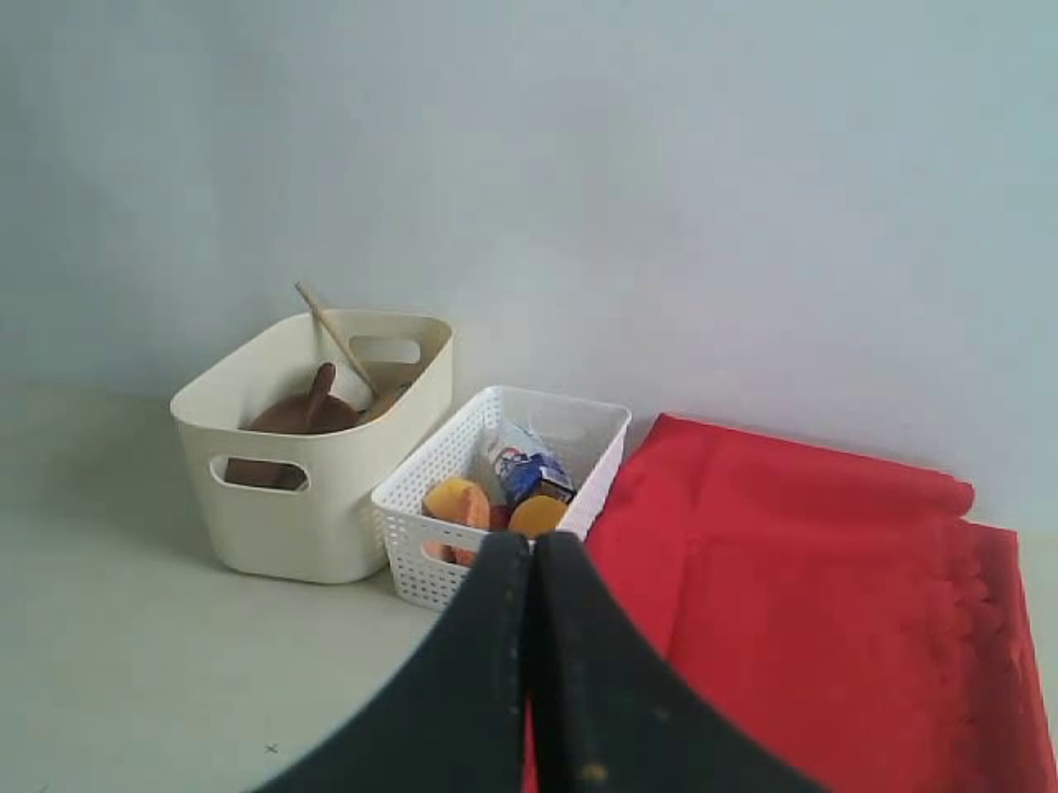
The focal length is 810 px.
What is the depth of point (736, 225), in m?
0.66
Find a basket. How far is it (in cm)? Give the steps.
Pixel: (314, 532)
Endpoints: (180, 432), (407, 453)
Size in pixels = √((407 - 180)² + (453 - 432)²) = 228 px
Physical size ≈ 16.9 cm
Distance = focal length × physical size / size in pixels = 810 × 16.9 / 228 = 60.0 cm
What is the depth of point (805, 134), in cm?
61.4
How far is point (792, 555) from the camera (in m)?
0.65
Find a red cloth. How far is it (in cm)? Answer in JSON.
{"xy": [820, 590], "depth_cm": 61.6}
